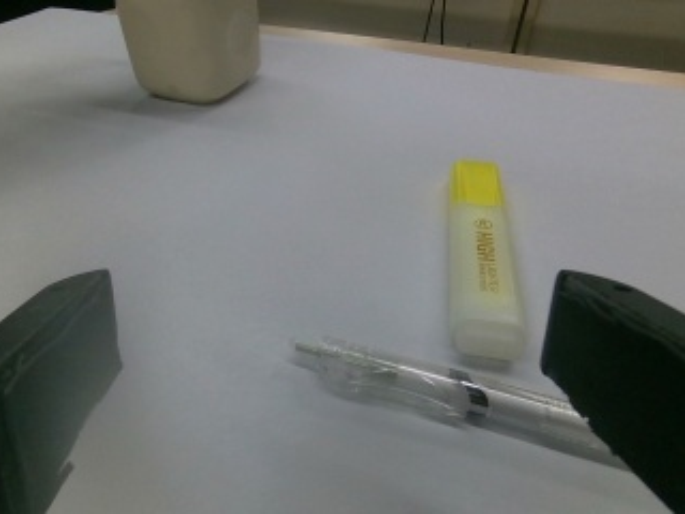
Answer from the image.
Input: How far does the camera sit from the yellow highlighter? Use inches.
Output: The distance from the camera to the yellow highlighter comes out to 7.1 inches.
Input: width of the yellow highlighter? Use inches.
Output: The yellow highlighter is roughly 1.0 inches across.
